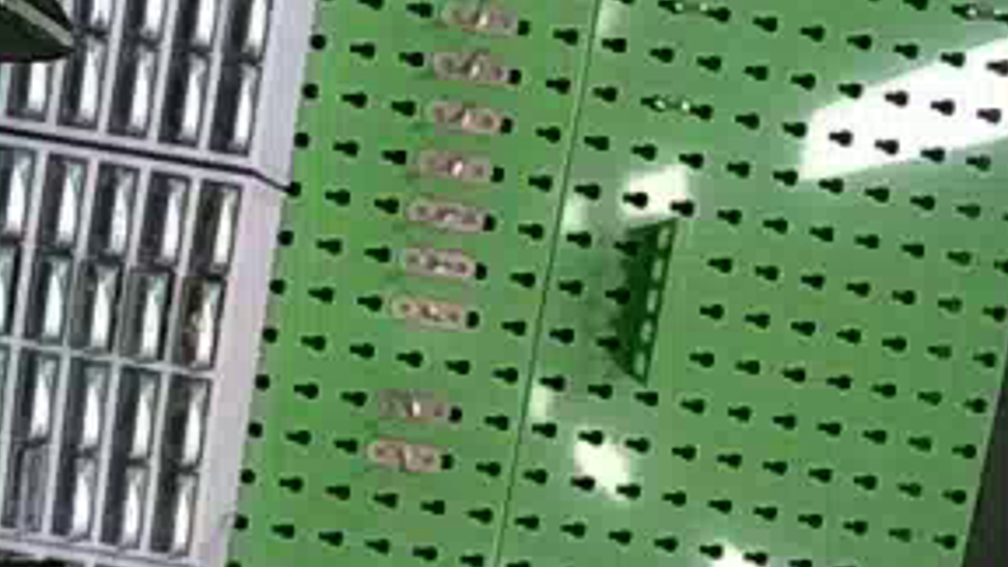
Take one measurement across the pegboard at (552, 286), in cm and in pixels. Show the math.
Real size ≈ 75.9 cm
Edge pixels: (284, 245), (1004, 356)
Apparent size = sqrt((1004 - 284)^2 + (356 - 245)^2) = 729 px
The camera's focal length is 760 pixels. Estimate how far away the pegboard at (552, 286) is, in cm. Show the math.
Distance = focal length * real size / apparent size = 760 * 75.9 / 729 = 79.1 cm
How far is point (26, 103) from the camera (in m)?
0.606
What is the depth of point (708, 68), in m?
0.777
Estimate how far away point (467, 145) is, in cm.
76.4
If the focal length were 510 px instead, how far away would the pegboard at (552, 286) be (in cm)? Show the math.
Distance = focal length * real size / apparent size = 510 * 75.9 / 729 = 53.1 cm
